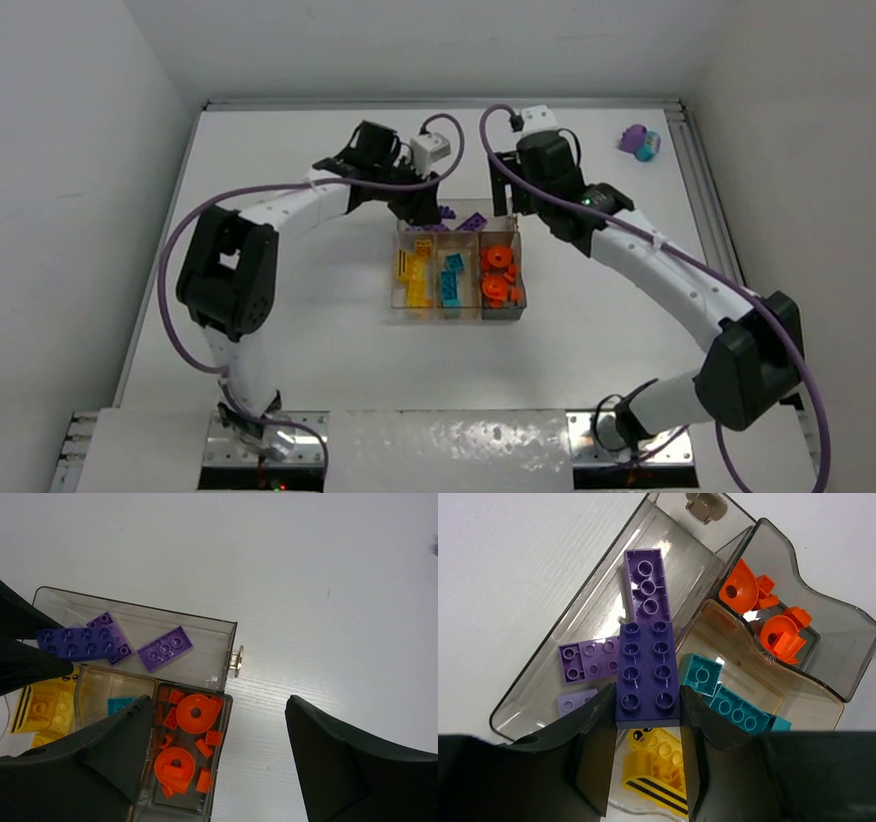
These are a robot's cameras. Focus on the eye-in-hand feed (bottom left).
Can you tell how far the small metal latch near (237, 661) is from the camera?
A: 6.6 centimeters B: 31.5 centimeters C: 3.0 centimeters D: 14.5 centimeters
B: 31.5 centimeters
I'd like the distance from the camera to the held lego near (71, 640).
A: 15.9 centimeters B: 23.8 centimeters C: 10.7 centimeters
B: 23.8 centimeters
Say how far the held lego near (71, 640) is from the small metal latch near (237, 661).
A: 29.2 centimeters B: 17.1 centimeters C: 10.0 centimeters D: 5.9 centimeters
B: 17.1 centimeters
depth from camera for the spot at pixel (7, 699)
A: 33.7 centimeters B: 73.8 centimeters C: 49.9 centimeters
A: 33.7 centimeters
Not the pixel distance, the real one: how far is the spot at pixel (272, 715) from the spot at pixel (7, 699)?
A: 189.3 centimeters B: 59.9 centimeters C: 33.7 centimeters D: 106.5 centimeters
C: 33.7 centimeters
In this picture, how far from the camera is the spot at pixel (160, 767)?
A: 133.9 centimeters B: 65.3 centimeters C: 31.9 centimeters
C: 31.9 centimeters
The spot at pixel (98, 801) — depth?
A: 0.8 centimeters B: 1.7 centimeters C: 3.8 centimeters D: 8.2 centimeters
D: 8.2 centimeters
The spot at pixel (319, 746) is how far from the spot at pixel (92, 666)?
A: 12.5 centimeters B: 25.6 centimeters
B: 25.6 centimeters
